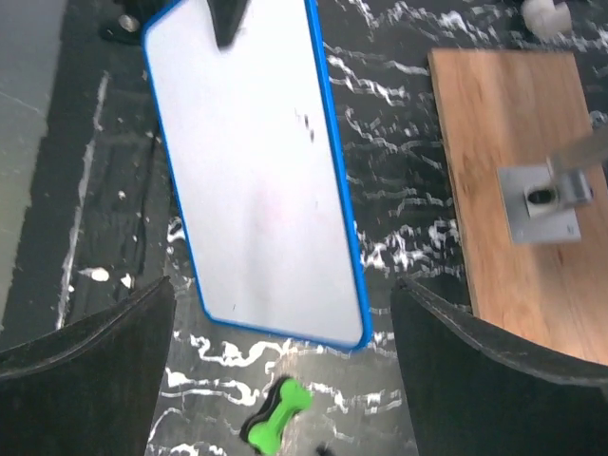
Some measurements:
**Question:** Does pixel (199, 384) fall at a range of less than 600 mm from the camera?
**Answer:** yep

**Question:** Checking: how far is pixel (427, 218) from my camera right now? Tell me briefly.
**Answer:** Looks like 514 mm.

**Question:** 100 mm: is pixel (230, 69) farther than that from the camera?
**Answer:** yep

**Question:** Estimate depth: pixel (156, 217). Tell me briefly.
**Answer:** Looks like 454 mm.

